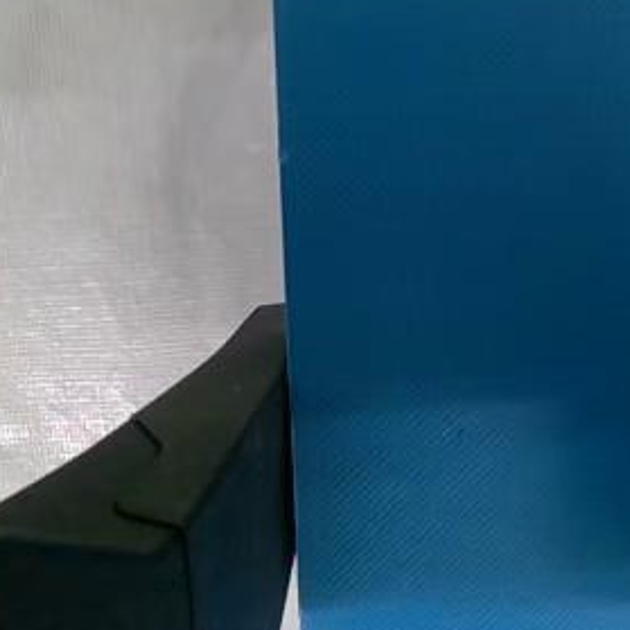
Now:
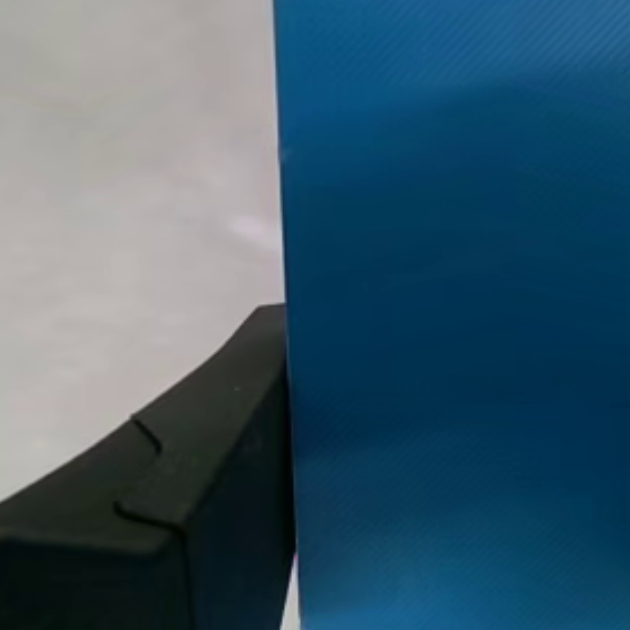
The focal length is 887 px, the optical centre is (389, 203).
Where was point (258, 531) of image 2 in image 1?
on the gripper
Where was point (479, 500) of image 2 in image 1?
moved
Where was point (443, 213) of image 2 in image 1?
moved
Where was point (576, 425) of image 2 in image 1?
moved
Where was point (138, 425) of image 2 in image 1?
on the gripper
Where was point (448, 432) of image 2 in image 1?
moved
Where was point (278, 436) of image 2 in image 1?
on the gripper
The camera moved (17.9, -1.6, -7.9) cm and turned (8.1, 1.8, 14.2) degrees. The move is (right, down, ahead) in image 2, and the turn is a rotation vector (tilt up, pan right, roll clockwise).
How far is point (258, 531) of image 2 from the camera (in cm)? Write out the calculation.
Match in image 1: it moves with the camera, so can't triangulate
Estimated depth ≈ 7.6 cm
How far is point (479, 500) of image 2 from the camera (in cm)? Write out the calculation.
Match in image 1: it moved, so can't triangulate
Estimated depth ≈ 8.4 cm
